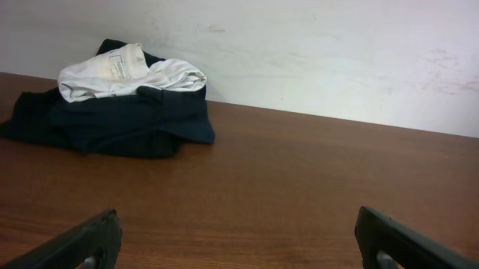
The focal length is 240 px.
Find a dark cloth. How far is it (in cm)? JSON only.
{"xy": [138, 126], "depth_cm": 36.9}
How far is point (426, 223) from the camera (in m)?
0.353
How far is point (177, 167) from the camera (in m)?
0.376
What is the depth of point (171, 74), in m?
0.469
